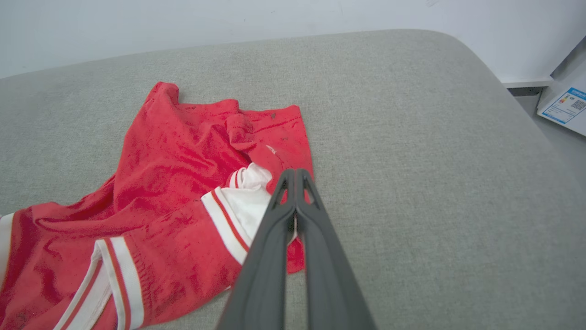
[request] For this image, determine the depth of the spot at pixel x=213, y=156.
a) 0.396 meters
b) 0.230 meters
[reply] b) 0.230 meters
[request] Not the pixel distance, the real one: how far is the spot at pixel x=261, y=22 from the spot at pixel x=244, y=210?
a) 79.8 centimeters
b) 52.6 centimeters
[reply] b) 52.6 centimeters
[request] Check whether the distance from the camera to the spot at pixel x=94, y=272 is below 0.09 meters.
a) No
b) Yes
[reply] a) No
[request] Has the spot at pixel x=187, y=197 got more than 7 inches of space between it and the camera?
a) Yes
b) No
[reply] a) Yes
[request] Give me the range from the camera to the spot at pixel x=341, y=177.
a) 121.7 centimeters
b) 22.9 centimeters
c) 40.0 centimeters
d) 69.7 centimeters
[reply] b) 22.9 centimeters
